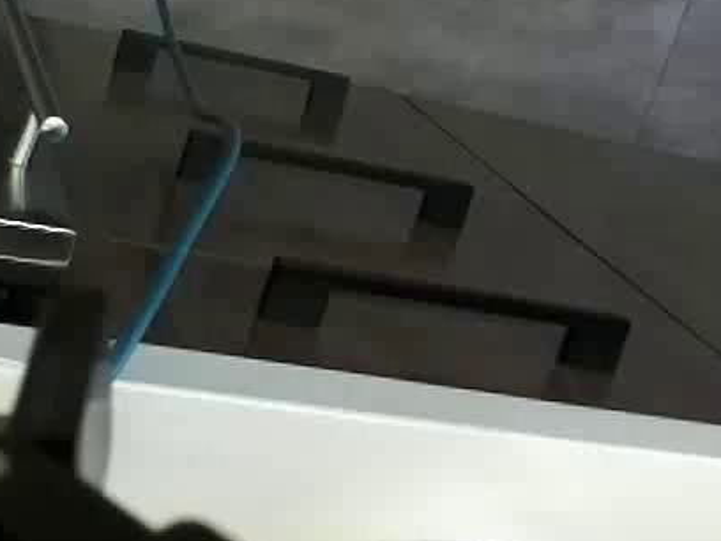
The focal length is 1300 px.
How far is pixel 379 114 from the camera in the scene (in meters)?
1.304

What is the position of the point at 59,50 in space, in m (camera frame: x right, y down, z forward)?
(-0.276, -0.202, 1.156)

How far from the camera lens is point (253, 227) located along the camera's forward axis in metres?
0.805

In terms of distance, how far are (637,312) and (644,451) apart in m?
0.261

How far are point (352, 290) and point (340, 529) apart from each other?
168 mm

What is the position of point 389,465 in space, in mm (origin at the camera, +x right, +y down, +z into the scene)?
(12, 88, 601)

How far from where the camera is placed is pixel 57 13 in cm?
131.6

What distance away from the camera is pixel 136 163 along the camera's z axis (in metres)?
0.889

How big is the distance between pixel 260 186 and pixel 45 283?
31.4cm

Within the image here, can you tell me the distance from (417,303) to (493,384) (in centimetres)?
6.8

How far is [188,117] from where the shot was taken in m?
1.032

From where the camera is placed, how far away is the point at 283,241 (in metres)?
0.809

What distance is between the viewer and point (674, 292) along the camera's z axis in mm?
971

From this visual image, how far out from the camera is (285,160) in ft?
2.957

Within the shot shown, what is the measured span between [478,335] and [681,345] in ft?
0.592

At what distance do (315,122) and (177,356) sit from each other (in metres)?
0.599

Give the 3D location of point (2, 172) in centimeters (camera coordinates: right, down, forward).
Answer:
(-17.1, -4.7, 60.2)

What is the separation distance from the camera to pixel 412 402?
606 millimetres
